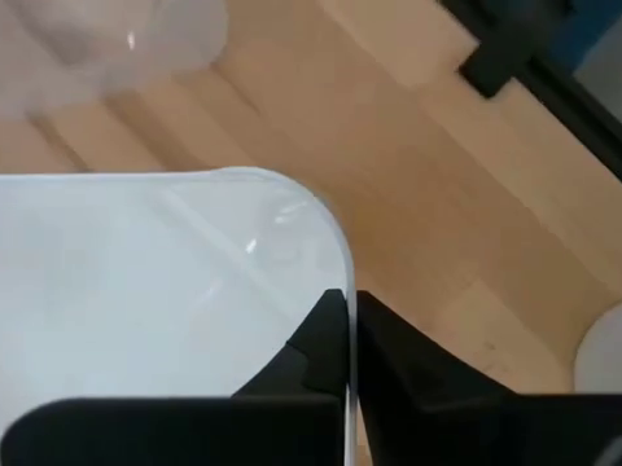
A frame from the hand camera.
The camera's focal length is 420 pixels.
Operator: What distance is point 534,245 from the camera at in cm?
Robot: Approximately 24.1 centimetres
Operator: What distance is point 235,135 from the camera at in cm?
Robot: Approximately 26.8 centimetres
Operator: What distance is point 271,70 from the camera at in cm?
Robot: Approximately 25.9 centimetres
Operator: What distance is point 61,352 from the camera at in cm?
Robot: Approximately 21.5 centimetres
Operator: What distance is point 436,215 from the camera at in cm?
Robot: Approximately 25.0 centimetres
